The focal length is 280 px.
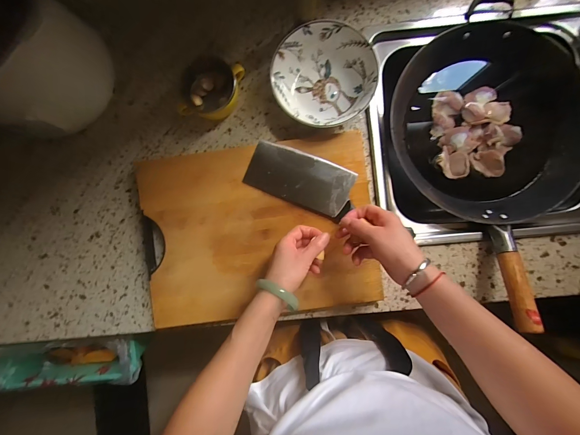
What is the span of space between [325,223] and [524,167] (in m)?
0.400

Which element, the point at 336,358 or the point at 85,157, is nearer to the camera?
the point at 336,358

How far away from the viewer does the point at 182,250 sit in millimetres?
492

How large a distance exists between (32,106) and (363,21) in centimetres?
55.9

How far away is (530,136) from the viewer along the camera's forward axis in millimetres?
539

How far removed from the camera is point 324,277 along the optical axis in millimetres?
490

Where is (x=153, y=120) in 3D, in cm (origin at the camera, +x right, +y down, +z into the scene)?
(-25.3, -18.0, 52.7)

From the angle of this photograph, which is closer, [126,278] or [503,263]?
[503,263]

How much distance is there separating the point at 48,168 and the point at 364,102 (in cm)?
59.1

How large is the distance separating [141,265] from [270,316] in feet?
0.977

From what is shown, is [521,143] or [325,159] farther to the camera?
[521,143]

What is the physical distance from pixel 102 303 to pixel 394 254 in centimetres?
51.7

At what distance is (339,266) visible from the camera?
48.3 cm

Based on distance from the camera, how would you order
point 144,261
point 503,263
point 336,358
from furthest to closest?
point 144,261
point 503,263
point 336,358

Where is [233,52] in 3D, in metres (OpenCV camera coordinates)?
(-0.104, -0.305, 0.526)

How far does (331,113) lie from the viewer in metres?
0.501

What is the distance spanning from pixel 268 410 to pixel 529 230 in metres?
0.524

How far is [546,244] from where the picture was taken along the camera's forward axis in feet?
1.641

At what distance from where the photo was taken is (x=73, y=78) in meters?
0.454

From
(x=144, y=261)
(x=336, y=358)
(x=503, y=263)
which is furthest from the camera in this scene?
(x=144, y=261)

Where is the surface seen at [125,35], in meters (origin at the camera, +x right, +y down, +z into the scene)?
(-0.297, -0.328, 0.511)

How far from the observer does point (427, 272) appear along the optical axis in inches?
13.03

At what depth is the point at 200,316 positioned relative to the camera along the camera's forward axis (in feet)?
1.608
